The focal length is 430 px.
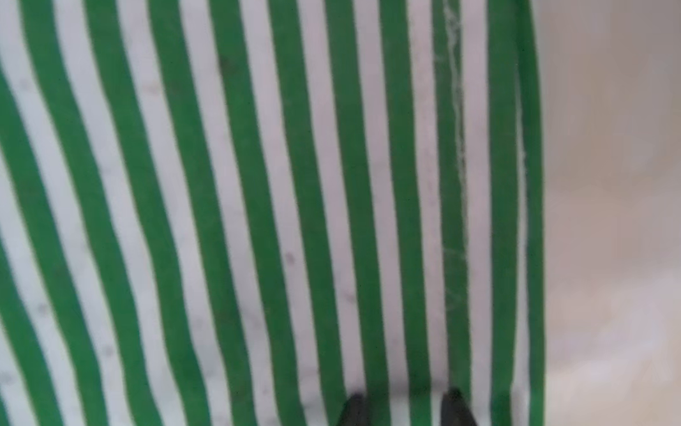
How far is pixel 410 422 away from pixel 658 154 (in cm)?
7.7

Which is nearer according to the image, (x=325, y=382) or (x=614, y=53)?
(x=614, y=53)

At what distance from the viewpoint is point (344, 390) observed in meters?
0.098

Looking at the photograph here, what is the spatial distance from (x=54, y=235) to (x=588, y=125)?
10.2cm

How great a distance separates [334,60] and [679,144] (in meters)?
0.073

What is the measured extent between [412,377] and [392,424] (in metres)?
0.012

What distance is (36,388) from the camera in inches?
3.84

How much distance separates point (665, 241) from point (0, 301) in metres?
0.134

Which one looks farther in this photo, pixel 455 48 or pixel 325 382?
pixel 325 382

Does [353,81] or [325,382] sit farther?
[325,382]

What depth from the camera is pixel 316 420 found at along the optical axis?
0.100 m

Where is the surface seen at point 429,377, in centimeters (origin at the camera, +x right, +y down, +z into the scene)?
(2.1, 3.4, 9.7)

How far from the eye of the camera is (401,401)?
9.9cm

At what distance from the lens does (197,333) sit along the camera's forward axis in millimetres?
92

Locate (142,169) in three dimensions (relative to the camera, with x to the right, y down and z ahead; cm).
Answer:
(-3.4, -0.8, 8.2)

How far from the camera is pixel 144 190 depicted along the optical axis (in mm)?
83

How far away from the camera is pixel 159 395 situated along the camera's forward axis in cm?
9.7

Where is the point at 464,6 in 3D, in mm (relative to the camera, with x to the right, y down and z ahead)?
(22, -34, 71)

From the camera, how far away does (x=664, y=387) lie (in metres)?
0.100

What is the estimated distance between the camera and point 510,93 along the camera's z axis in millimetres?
76

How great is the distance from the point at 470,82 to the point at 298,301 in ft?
0.172
